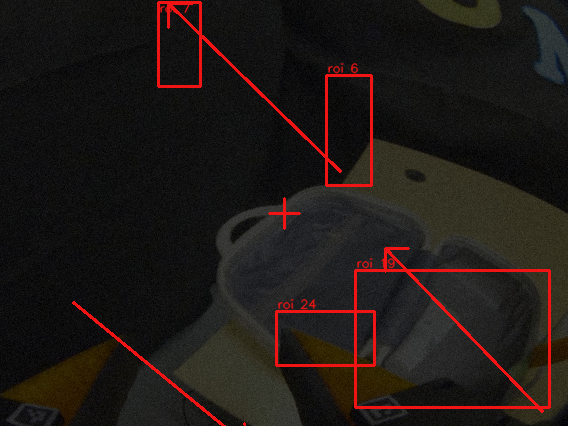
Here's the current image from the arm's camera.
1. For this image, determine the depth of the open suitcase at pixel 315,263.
419 millimeters.
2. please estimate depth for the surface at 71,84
450 millimeters.
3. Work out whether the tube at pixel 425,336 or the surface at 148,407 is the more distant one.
The surface at 148,407.
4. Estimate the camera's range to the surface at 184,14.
628 millimeters.
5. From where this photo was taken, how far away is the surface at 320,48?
992 millimeters.
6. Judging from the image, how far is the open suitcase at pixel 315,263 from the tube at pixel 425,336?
197 millimeters.
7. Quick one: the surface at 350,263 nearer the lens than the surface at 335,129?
Yes.
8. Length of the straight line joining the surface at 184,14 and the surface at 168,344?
1366 millimeters.
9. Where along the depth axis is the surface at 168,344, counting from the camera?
1071 millimeters.
